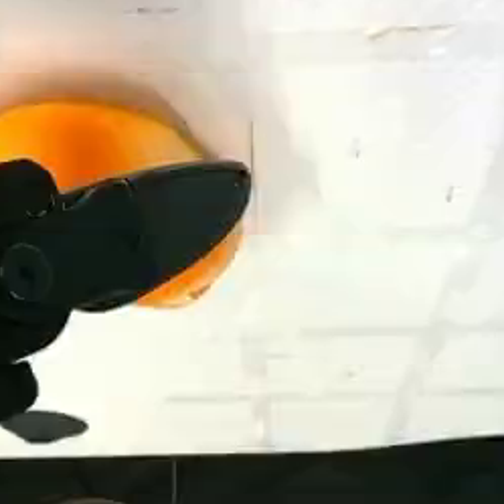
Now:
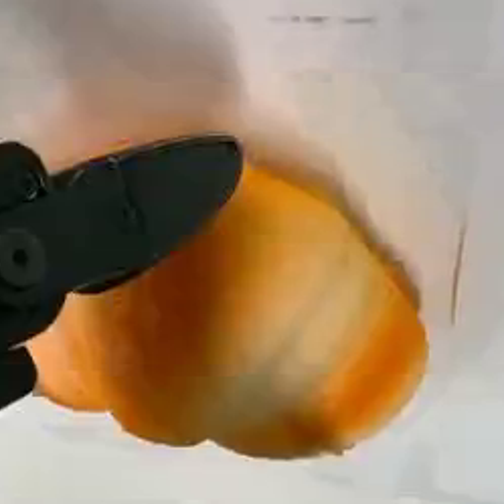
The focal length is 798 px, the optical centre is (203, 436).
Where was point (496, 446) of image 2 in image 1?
[302, 284]
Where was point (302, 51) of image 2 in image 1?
[132, 28]
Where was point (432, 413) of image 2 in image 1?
[253, 267]
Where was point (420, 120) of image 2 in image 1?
[211, 63]
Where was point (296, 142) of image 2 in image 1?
[134, 85]
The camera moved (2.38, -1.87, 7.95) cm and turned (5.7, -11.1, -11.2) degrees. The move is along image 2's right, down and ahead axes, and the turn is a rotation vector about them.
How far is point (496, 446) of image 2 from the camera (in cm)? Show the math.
Match in image 1: (302, 284)
Lens distortion: small
Without the rotation = (302, 284) rotated by (-5.7, 11.1, 11.2) degrees = (483, 398)
Shift in y = 398 - 446 = -48 px
Pixels from centre = 398 - 436 = -38 px
Depth = (focal length * move down - pixels from centre * move ahead) / shift = (798 * (-1.87) - (-38) * 7.95) / (-48) = (-1492.26 - (-302.1)) / (-48) = -1190.16 / (-48) = 24.8 cm
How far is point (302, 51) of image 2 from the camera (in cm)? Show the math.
Match in image 1: (132, 28)
Lens distortion: too large to triangulate
Estimated depth: about 12.8 cm
